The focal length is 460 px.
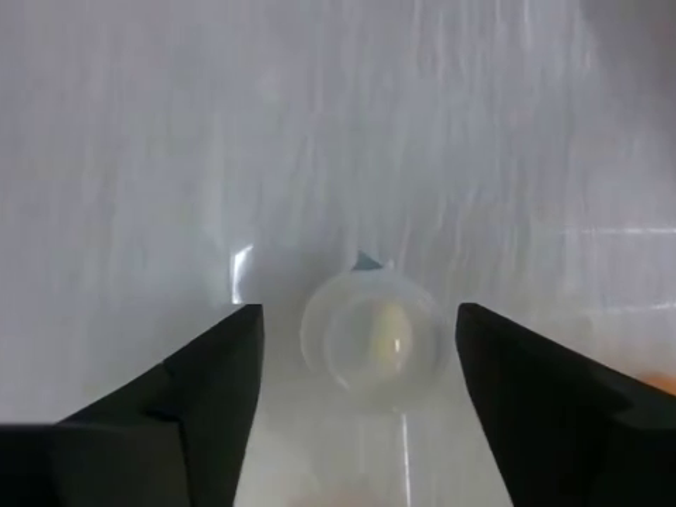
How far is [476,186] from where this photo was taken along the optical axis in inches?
6.72

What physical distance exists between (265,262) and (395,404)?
0.221 ft

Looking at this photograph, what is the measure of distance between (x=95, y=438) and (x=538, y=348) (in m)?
0.070

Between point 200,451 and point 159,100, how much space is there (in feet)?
0.447

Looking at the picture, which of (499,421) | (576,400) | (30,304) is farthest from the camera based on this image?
(30,304)

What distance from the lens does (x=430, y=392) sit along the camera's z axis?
16.3cm

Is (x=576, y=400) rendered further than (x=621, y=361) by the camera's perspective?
No

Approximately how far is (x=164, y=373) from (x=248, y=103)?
0.397ft

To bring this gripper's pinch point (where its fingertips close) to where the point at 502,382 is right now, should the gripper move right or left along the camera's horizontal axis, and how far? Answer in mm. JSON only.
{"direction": "right", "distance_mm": 22}

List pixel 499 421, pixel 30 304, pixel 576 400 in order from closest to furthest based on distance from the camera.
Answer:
pixel 576 400
pixel 499 421
pixel 30 304

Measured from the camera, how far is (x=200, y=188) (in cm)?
16.2

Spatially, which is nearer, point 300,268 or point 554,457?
point 554,457

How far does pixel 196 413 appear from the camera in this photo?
0.064 metres

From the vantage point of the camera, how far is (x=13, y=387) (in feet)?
0.497

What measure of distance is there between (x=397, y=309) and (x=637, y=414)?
104mm

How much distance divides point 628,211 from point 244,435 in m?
0.162

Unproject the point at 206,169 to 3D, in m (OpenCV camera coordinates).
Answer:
(-0.047, -0.030, 0.163)

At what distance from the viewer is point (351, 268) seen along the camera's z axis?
0.165 m

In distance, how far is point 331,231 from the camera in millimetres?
165

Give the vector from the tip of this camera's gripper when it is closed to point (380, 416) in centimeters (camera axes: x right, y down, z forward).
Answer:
(0.7, 3.9, 5.2)

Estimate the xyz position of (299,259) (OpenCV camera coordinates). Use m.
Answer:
(-0.014, 0.002, 0.163)

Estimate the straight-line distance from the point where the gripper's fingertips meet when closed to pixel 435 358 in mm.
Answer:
63

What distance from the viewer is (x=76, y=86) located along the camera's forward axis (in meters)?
0.161

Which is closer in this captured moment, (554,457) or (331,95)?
(554,457)

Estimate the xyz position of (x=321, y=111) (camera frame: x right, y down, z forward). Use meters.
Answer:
(-0.006, -0.052, 0.168)

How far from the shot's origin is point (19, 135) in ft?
0.519

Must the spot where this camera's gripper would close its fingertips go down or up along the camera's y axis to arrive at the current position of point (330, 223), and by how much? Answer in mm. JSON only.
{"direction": "up", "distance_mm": 29}
